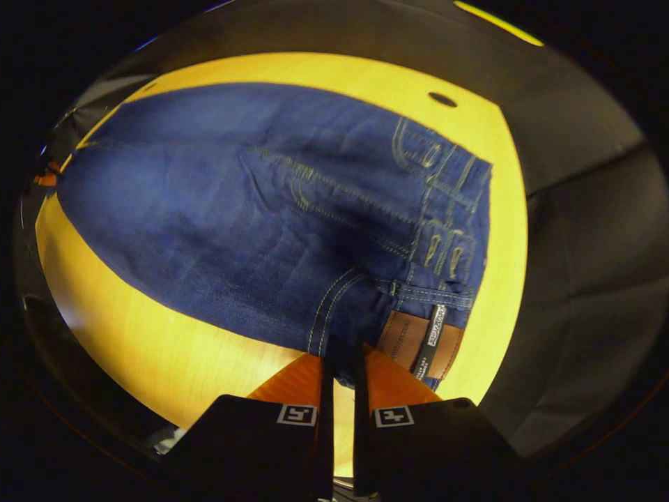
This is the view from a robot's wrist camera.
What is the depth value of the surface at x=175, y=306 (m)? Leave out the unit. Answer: 0.134
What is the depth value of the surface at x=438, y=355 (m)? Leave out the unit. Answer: 0.129
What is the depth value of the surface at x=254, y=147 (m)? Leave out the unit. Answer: 0.176
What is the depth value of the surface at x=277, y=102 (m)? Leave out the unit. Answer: 0.185
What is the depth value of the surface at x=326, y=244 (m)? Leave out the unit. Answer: 0.158
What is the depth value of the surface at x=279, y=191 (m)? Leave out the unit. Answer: 0.162
